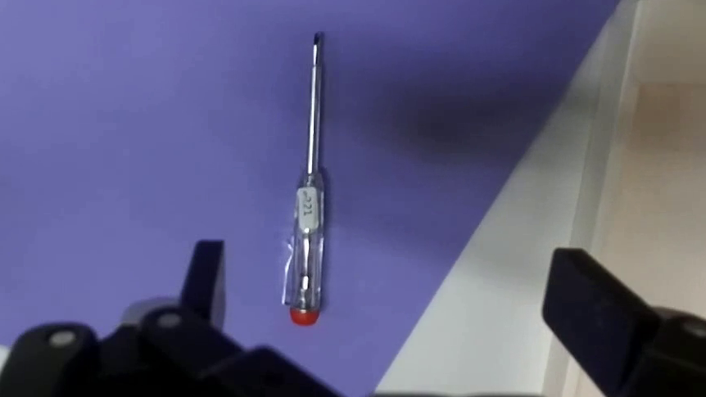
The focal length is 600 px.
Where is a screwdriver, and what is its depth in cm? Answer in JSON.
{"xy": [300, 298], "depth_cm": 30.3}
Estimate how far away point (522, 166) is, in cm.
29.1
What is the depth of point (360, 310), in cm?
31.2
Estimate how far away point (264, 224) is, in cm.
30.2
